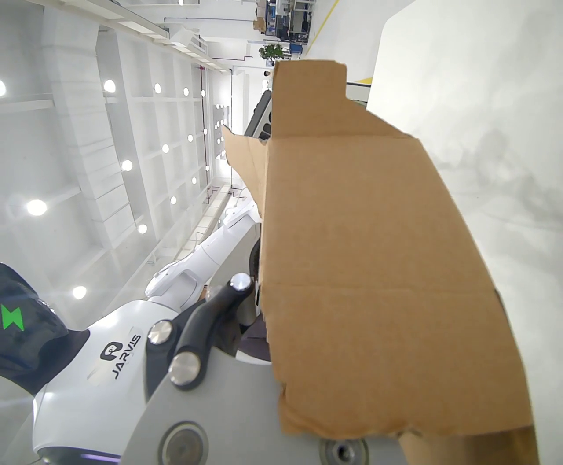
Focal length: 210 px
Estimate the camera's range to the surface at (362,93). The camera is 136.1 centimeters from the surface at (362,93).
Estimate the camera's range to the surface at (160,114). The camera is 526.4 centimeters from the surface at (160,114).
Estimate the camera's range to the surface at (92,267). The camera is 391.4 centimeters from the surface at (92,267).
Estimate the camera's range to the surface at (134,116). The camera is 455.3 centimeters from the surface at (134,116).
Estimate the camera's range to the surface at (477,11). The camera is 23.1 centimeters from the surface at (477,11).
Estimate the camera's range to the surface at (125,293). The camera is 451.4 centimeters from the surface at (125,293).
